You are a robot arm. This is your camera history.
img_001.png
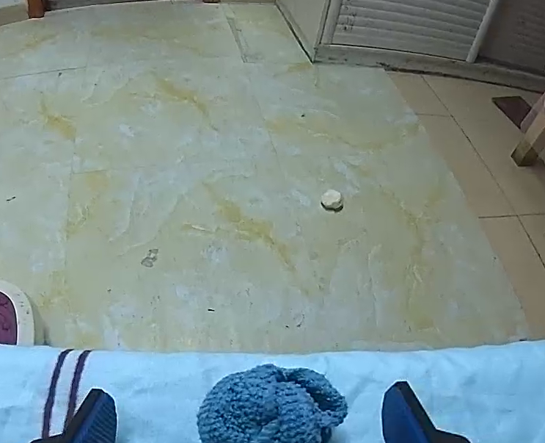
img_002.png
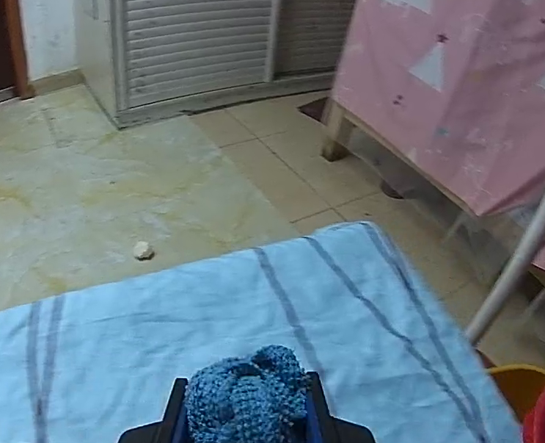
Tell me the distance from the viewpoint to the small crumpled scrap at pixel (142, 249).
4.4 feet
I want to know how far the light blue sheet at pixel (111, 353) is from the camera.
0.8 feet
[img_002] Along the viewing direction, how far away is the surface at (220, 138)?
6.1 feet
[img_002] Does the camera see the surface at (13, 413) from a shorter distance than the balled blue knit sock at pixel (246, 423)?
no
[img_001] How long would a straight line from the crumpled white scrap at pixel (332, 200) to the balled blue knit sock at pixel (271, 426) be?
3.8 feet
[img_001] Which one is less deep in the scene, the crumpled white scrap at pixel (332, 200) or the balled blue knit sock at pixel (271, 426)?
the balled blue knit sock
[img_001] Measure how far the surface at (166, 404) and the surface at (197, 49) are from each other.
5.7 feet
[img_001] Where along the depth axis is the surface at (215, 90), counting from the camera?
5.0 feet
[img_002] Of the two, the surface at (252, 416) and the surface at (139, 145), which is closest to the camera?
the surface at (252, 416)
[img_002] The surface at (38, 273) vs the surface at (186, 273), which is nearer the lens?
the surface at (186, 273)
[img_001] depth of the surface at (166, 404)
0.4 feet
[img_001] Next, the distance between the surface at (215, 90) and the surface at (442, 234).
2.9 feet
